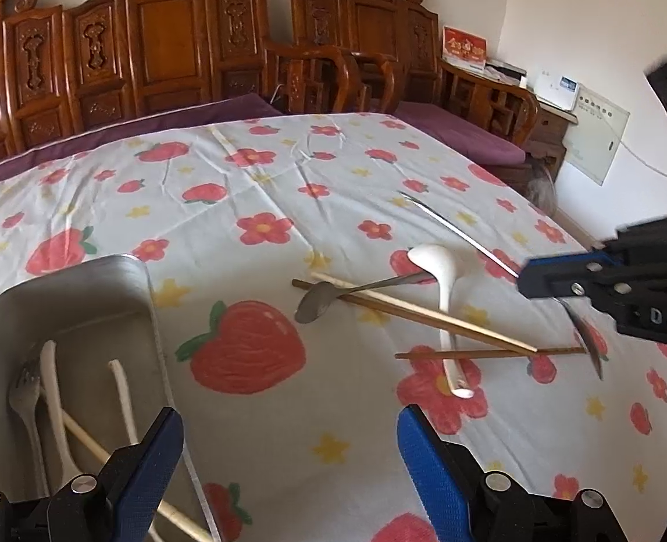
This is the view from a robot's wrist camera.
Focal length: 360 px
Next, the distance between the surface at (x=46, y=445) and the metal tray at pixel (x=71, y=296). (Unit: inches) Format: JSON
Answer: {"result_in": 4.1}
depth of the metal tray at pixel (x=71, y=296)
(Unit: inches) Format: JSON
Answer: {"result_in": 7.8}
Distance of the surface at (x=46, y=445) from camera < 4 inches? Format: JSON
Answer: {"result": false}
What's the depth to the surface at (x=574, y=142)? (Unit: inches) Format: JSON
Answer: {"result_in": 56.3}
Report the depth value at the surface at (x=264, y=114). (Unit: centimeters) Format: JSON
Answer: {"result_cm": 97.9}
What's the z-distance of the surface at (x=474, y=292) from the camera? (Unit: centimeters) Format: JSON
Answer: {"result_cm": 30.8}
